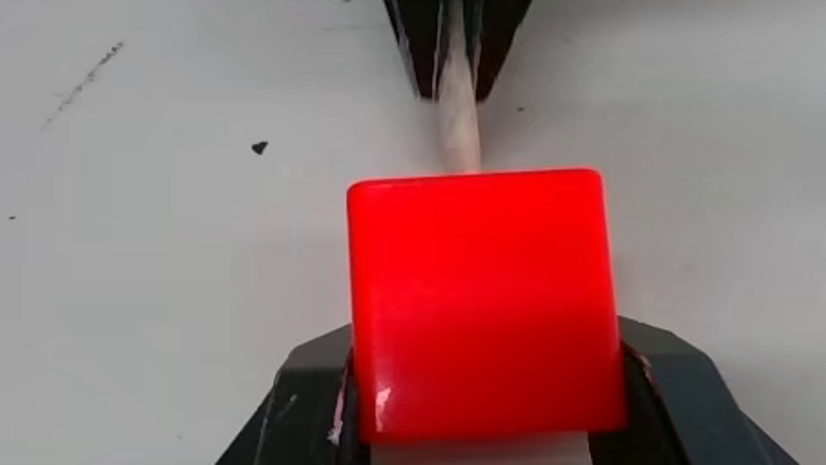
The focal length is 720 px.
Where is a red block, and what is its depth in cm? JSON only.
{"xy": [484, 292], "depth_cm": 7.7}
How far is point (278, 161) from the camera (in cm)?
11.2
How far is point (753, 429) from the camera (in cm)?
6.6
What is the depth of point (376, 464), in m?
0.09
